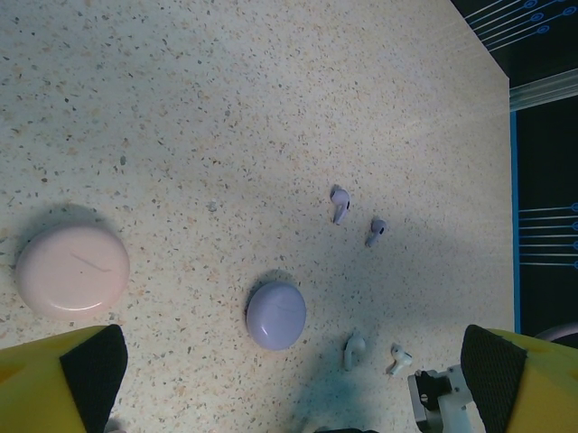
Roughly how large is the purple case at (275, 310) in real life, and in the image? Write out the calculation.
Real size ≈ 4.9 cm
Edge pixels: (275, 280), (275, 350)
Size in the image = 350 - 280 = 70 px
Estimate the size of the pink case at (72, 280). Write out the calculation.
Real size ≈ 4.7 cm
Edge pixels: (72, 224), (72, 319)
Size in the image = 319 - 224 = 95 px
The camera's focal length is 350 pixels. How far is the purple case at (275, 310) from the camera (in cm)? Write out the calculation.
Distance from the camera = focal length * real size / size in the image = 350 * 4.9 / 70 = 24.5 cm
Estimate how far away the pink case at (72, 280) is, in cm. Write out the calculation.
Distance from the camera = focal length * real size / size in the image = 350 * 4.7 / 95 = 17.3 cm
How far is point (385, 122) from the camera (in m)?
0.400
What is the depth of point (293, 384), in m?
0.279
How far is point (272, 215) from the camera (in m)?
0.279
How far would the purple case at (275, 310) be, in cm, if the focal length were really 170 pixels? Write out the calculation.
Distance from the camera = focal length * real size / size in the image = 170 * 4.9 / 70 = 11.9 cm
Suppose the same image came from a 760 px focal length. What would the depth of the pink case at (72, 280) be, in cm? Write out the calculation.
Distance from the camera = focal length * real size / size in the image = 760 * 4.7 / 95 = 37.6 cm
